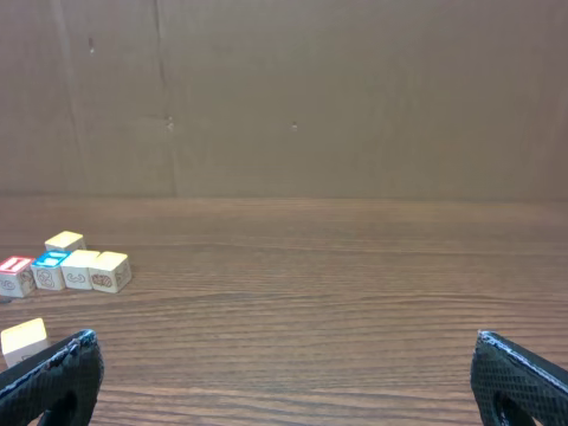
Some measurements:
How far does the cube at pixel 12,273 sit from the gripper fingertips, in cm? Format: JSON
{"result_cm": 40.4}
